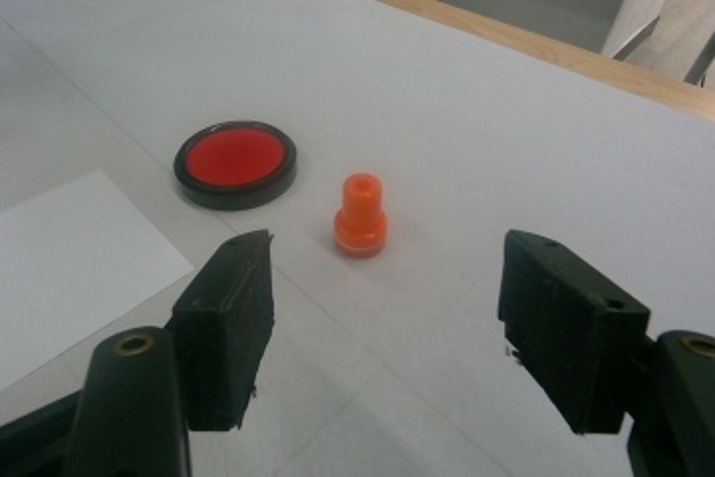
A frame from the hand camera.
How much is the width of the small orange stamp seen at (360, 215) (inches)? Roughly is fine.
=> 1 inch
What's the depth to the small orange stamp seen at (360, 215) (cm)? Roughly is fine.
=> 20 centimetres
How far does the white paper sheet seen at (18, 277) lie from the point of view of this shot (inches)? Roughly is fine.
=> 8 inches
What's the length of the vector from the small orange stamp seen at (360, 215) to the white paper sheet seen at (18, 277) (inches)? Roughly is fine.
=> 6 inches
